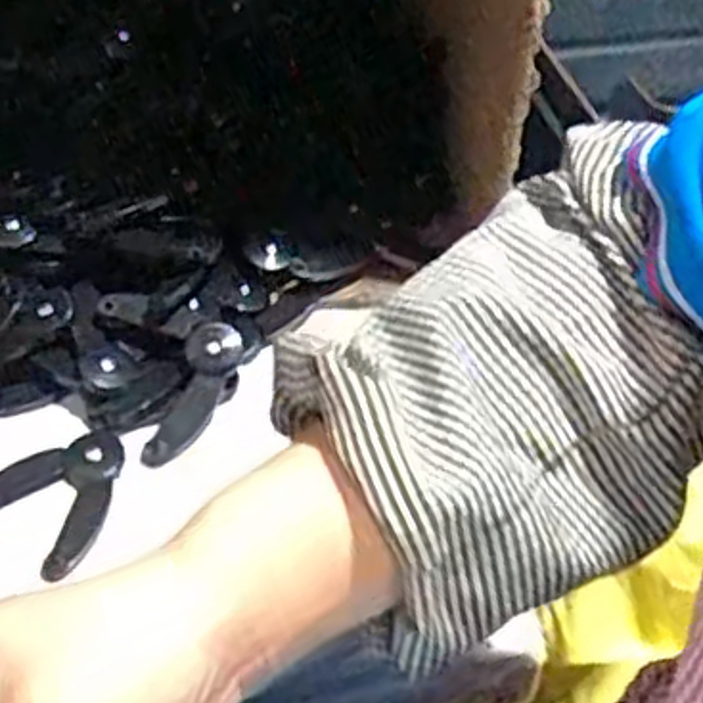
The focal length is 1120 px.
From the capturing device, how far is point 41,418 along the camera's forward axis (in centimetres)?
65.2

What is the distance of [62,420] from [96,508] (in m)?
0.066

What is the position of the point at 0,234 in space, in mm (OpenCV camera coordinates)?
(-219, -73, 680)

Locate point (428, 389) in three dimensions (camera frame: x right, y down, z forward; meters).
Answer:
(0.023, 0.011, 0.349)

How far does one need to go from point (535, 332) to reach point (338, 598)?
4.17 inches

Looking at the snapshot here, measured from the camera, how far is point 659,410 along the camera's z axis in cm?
36.0

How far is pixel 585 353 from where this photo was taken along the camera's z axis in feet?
1.201

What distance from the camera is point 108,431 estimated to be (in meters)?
0.643

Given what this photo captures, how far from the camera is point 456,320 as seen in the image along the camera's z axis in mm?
362

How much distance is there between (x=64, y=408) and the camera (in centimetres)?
65.4

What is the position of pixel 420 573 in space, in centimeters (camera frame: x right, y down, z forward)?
(1.9, 6.2, 32.6)

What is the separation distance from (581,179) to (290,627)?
0.186 meters

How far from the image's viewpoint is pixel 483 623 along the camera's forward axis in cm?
35.4

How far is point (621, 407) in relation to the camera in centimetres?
36.1

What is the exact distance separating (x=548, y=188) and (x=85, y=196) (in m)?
0.357

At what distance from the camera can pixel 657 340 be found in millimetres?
363

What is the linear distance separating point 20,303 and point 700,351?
43.6 centimetres

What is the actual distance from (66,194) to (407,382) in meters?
0.399
